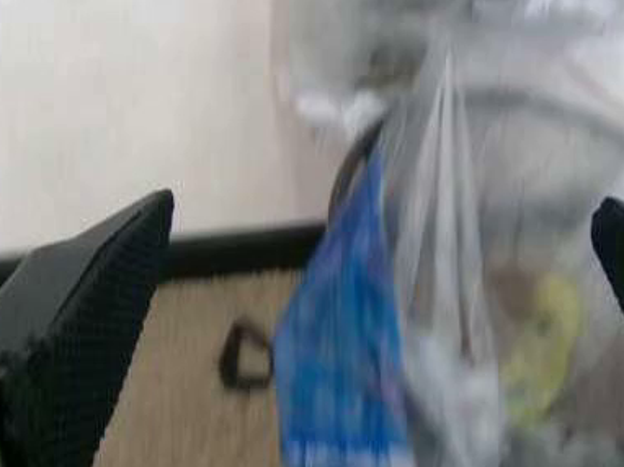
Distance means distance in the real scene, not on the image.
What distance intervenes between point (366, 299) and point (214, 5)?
0.941ft

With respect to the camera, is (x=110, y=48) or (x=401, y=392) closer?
(x=401, y=392)

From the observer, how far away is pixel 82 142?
497 mm

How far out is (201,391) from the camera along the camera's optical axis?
0.531m

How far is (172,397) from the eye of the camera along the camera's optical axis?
0.527 meters

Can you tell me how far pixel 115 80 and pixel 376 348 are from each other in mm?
341

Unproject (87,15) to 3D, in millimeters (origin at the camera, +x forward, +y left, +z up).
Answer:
(434, 182, 134)

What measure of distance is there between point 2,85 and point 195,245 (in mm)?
212

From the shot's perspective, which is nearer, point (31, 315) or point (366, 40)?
point (31, 315)

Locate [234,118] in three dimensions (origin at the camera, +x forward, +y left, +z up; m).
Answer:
(0.504, 0.073, 0.083)

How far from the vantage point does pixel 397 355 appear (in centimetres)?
22.5

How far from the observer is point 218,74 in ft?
1.567

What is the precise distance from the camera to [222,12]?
0.447 meters

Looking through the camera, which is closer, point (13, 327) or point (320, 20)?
point (13, 327)

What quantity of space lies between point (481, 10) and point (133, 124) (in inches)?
12.55

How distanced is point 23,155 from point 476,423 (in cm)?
44.9

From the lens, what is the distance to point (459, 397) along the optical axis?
21.4 cm

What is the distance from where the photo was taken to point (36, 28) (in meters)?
0.434

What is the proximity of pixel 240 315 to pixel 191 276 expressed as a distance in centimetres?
6.7

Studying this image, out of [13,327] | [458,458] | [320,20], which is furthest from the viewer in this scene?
[320,20]

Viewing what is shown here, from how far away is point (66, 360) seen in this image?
0.084 meters

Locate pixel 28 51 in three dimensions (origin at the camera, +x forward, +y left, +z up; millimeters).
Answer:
(443, 234, 113)

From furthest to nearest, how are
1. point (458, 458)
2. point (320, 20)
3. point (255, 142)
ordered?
1. point (255, 142)
2. point (320, 20)
3. point (458, 458)
